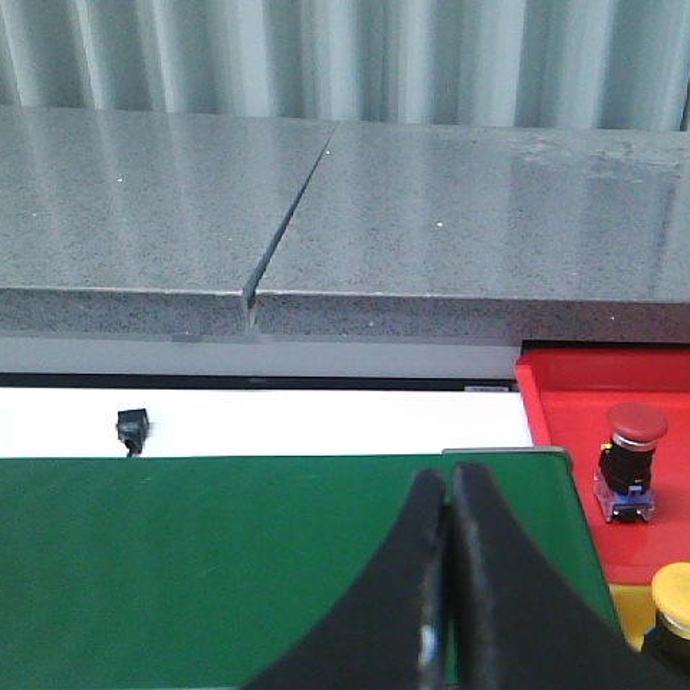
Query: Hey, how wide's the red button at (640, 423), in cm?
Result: 3.6 centimeters.
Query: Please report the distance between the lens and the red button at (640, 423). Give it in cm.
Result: 45.3 centimeters.
